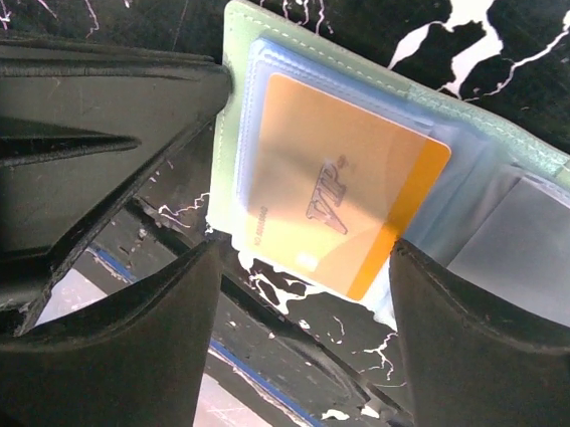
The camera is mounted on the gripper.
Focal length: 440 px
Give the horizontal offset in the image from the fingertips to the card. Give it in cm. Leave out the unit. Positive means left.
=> -1.4
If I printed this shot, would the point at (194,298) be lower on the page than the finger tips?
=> yes
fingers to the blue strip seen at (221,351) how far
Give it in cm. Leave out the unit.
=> 18.5
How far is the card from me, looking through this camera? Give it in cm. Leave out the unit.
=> 13.8
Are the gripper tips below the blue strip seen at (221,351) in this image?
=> no
